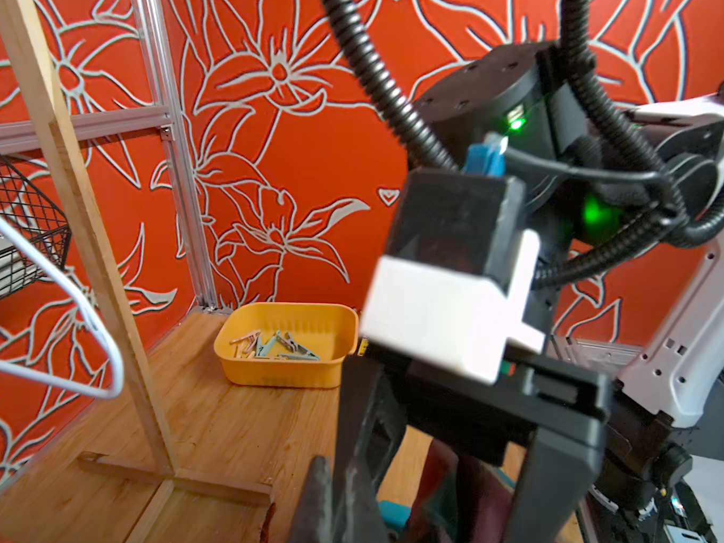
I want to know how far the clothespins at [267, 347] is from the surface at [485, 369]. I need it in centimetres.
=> 64.5 centimetres
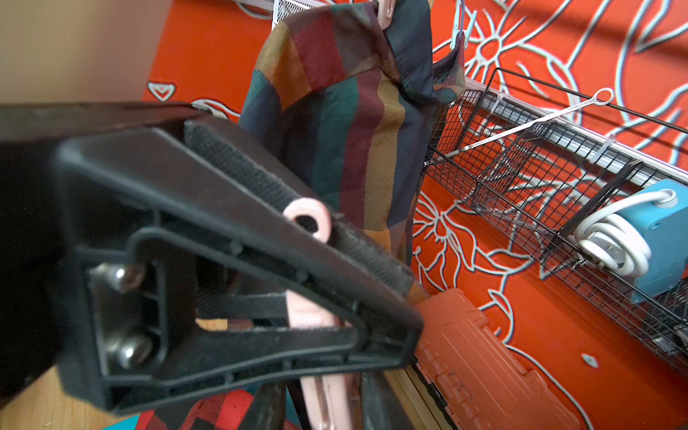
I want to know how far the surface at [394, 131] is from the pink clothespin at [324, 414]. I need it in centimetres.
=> 27.9 centimetres
